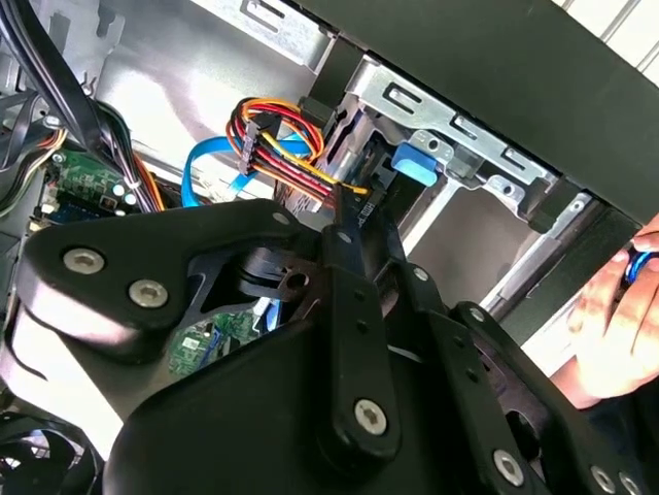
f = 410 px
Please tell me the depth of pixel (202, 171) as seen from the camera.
Roughly 10.9 inches from the viewpoint.

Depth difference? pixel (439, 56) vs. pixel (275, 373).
By about 1.6 inches.

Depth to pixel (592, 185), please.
Depth: 5.5 inches.

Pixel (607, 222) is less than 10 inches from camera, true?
Yes

